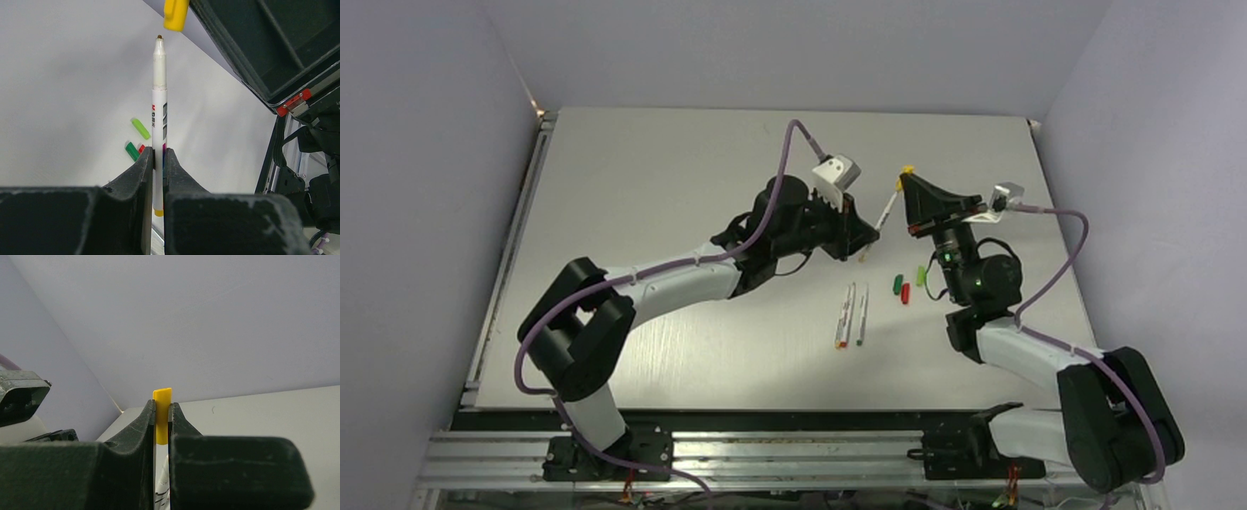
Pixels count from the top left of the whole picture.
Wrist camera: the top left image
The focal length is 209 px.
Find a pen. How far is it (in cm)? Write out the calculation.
Pixel: (159, 100)
Endpoints: (159, 35), (159, 217)
Size in pixels = 217 - 35 = 182 px
Physical size: about 12.0 cm
Distance = focal length * physical size / size in pixels = 209 * 12.0 / 182 = 13.8 cm
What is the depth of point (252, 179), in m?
0.432
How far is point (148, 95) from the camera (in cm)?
41.4
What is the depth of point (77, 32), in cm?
40.8
